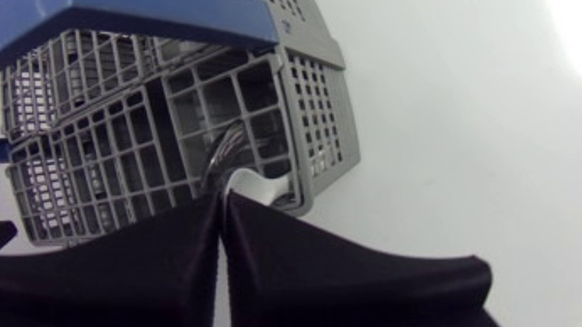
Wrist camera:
Seen from the camera, of the basket near 159,103 and point 420,78 the further one is point 420,78.
The depth of point 85,226 is 203 millimetres.
Point 454,16 appears at a camera distance of 218 millimetres.
